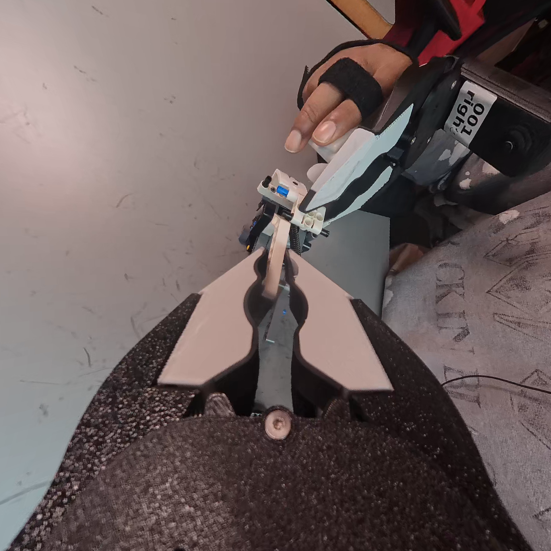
- dist the smooth white perforated beam @ (275,259) to the white studless connector block @ (281,192): 55 millimeters.
- more distant: the smooth white perforated beam @ (275,259) or the white studless connector block @ (281,192): The white studless connector block.
- camera-to-spot at (106,349) distance: 169 millimeters.
- nearer to lens (the spot at (350,126) / the spot at (175,0)): The spot at (350,126).
- the spot at (38,89) depth value: 184 millimeters.
- the spot at (385,206) compared to the spot at (269,163), nearer: The spot at (269,163).
